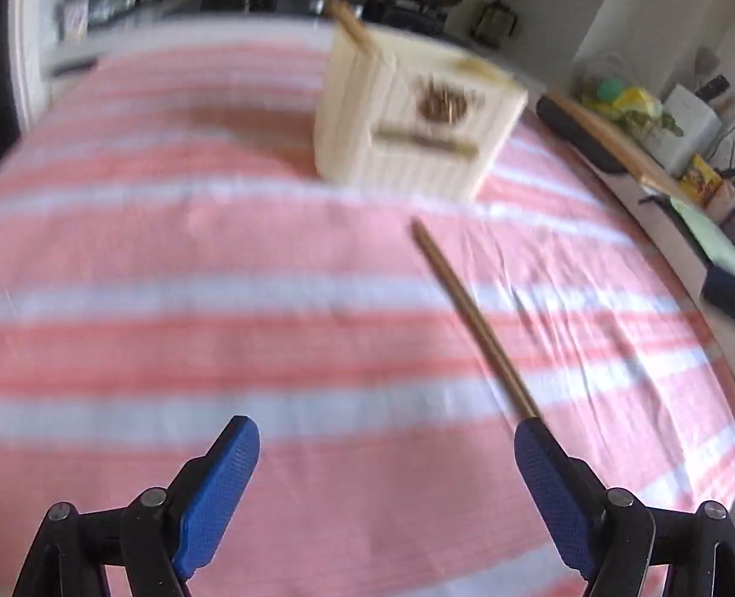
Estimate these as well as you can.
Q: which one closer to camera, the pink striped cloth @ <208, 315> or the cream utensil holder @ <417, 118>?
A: the pink striped cloth
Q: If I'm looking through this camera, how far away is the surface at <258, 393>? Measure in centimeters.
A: 17.9cm
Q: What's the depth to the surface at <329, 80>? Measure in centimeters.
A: 27.7cm
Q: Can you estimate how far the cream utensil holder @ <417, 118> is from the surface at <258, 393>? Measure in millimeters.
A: 222mm
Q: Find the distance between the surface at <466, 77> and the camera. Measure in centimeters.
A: 23.1cm
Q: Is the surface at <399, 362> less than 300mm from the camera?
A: yes
